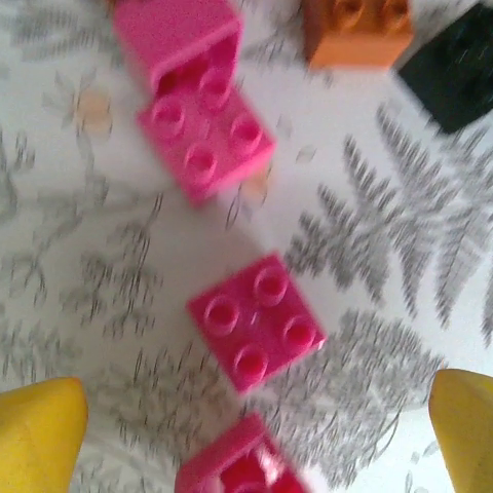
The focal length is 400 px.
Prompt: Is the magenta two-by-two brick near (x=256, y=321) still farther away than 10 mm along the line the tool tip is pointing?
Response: yes

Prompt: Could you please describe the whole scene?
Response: Several toy building bricks, mostly pink and magenta, lie on a pale surface printed with grey plants. An orange brick and a black one are partly in view at the top right. Two yellow gripper fingertips reach in at the lower left and right edges.

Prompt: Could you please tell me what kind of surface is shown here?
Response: It is a whitish surface with a grey print of ferns and other plants.

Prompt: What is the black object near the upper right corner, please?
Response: A black toy building brick

